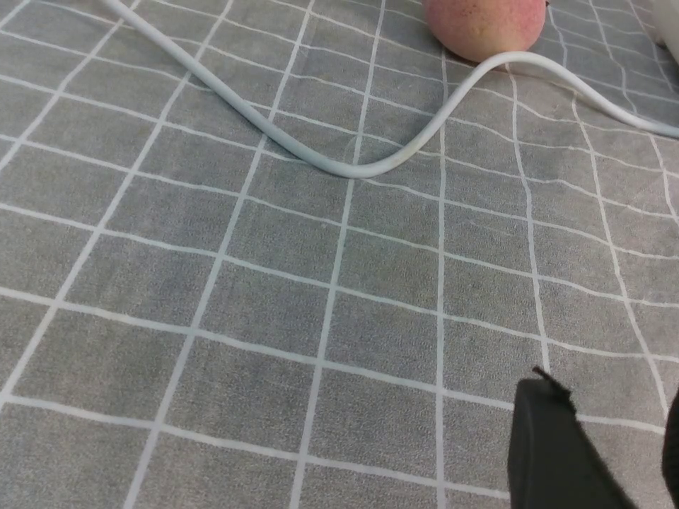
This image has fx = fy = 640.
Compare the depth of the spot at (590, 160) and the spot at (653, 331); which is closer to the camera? The spot at (653, 331).
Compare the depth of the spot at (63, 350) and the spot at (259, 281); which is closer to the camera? The spot at (63, 350).
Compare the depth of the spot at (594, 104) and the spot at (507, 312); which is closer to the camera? The spot at (507, 312).
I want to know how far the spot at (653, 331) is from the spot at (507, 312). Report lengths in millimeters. 80 mm.
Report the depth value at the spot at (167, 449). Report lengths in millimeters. 190 mm.
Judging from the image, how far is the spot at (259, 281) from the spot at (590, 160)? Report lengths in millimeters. 246 mm.
